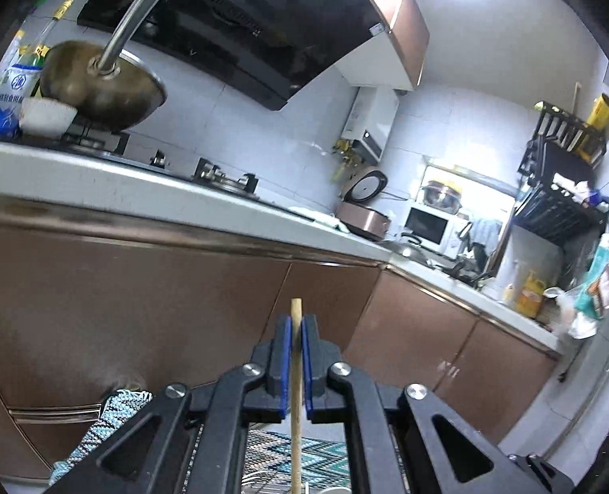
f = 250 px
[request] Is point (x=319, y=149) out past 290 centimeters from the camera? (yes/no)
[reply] No
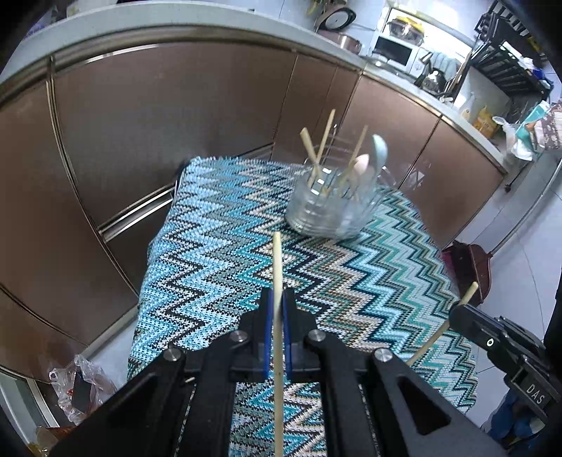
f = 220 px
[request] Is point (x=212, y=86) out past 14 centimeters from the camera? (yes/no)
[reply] Yes
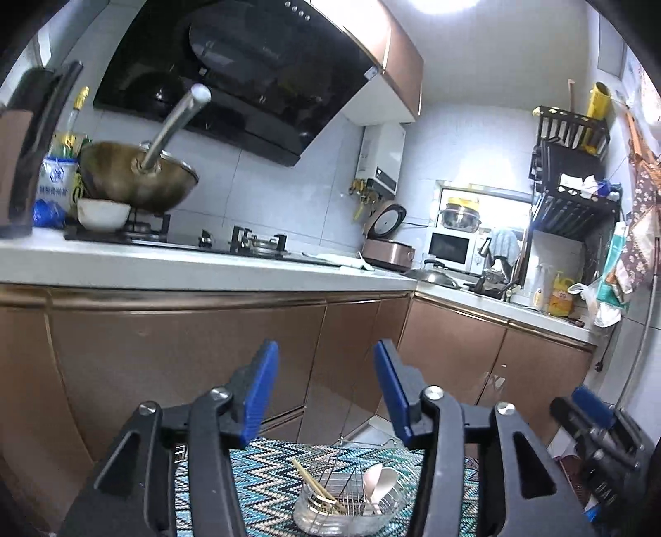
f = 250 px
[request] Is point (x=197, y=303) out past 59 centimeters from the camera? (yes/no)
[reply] No
